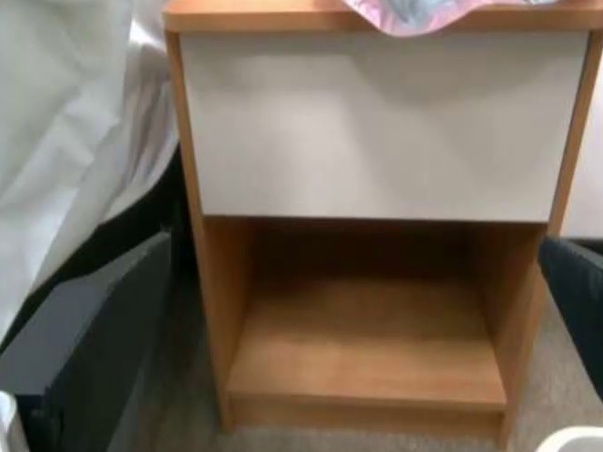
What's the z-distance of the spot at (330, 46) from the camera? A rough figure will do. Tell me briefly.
Approximately 39 centimetres.
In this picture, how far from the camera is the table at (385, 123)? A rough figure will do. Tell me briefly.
I'd estimate 42 centimetres.
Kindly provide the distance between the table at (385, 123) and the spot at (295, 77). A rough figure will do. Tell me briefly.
Just about 9 centimetres.
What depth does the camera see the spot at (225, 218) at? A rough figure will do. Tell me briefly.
Roughly 57 centimetres.
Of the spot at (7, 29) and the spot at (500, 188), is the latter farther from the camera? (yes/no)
Yes.
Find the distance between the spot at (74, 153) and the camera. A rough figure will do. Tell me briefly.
I'd estimate 28 centimetres.
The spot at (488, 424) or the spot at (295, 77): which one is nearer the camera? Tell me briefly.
The spot at (295, 77), it seems.
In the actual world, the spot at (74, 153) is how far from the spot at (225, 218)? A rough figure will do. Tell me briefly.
Straight line: 30 centimetres.
